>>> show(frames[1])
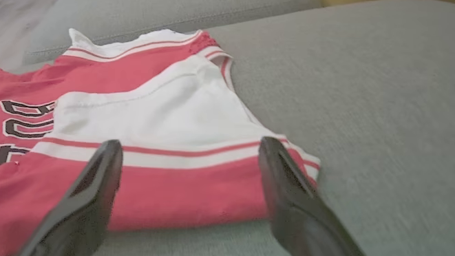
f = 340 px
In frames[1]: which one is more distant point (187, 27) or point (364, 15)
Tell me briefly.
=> That's point (187, 27).
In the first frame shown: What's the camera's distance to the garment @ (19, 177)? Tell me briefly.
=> Maybe 17.5 centimetres.
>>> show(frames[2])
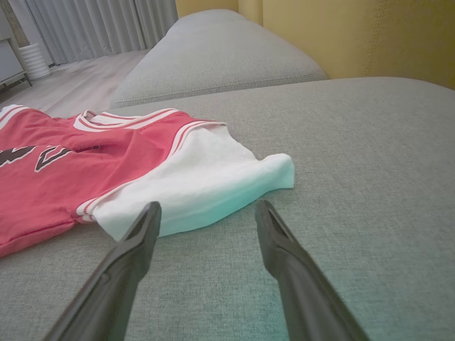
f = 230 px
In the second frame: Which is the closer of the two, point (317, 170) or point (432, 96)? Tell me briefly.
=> Point (317, 170) sits closer.
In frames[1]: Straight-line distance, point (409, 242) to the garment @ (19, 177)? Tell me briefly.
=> I'd say 20.0 centimetres.
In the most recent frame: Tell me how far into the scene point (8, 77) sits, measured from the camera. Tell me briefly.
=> Roughly 210.7 centimetres from the viewpoint.
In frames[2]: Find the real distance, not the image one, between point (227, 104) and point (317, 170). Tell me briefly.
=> It comes to 17.8 centimetres.
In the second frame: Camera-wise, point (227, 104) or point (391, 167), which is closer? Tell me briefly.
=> Point (391, 167) sits closer.
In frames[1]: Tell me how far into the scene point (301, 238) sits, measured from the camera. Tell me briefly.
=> Close to 8.1 centimetres.
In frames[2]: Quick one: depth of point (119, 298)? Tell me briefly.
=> About 6.1 centimetres.
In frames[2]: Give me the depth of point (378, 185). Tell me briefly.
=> 18.5 centimetres from the camera.
